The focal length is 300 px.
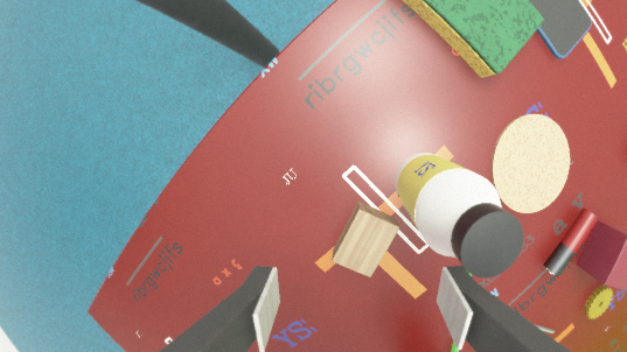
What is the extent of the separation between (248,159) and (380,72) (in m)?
0.124

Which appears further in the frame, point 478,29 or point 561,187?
point 561,187

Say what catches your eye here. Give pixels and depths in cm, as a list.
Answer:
- phone [550,2]: 17.4 cm
- coaster [530,163]: 20.9 cm
- bottle [459,213]: 12.0 cm
- sponge [468,8]: 16.8 cm
- gear [598,302]: 21.8 cm
- block [364,239]: 21.8 cm

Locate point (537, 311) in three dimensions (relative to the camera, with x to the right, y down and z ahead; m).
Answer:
(0.240, 0.150, 0.238)

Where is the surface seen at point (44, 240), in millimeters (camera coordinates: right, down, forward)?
(-1745, 424, 1374)

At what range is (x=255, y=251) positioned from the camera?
0.840ft

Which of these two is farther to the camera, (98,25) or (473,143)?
(98,25)

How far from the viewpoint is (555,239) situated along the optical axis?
222 mm

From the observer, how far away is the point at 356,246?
22.0 centimetres

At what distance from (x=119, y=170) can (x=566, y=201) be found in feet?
4.897

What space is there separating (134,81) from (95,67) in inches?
11.60

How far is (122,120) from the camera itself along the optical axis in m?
1.140

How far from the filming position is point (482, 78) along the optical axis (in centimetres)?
20.6

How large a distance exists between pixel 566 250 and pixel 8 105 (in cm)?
256.7

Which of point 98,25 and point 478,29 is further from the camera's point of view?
point 98,25

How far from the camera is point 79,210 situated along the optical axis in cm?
127.0

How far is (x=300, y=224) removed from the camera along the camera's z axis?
0.246 metres

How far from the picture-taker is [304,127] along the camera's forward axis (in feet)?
0.756
